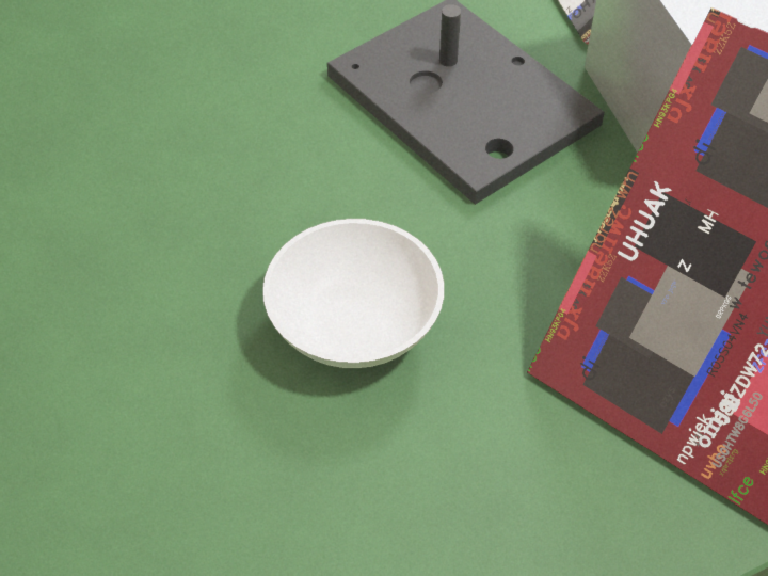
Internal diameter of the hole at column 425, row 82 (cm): 2
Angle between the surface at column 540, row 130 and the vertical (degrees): 90
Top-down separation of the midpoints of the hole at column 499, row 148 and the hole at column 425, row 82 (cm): 7
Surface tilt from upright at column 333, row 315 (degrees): 90
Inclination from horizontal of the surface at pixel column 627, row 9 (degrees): 90
